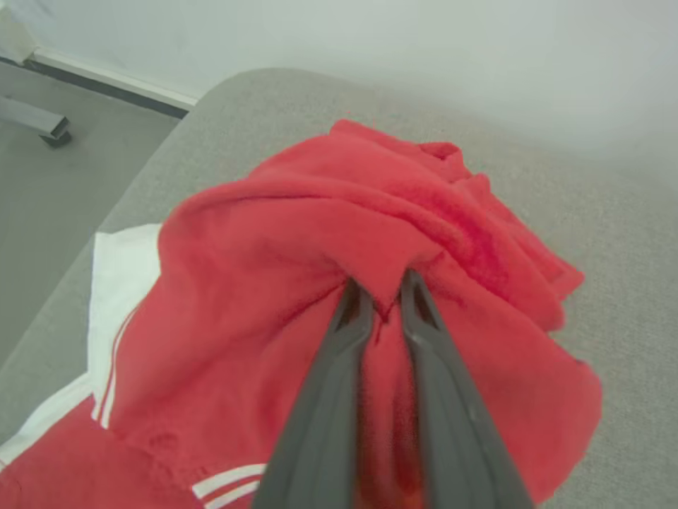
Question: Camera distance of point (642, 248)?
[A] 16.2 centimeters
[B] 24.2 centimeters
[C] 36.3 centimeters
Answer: [B]

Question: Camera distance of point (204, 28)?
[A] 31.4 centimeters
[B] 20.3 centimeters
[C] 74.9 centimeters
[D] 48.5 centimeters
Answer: [D]

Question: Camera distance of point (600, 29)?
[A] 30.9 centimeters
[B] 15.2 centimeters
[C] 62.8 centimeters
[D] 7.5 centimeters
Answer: [A]

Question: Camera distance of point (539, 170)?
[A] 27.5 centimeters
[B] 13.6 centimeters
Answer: [A]

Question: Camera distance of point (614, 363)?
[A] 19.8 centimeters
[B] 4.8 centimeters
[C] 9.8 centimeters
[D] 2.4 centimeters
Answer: [A]

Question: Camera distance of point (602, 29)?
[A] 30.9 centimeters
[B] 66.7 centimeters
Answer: [A]

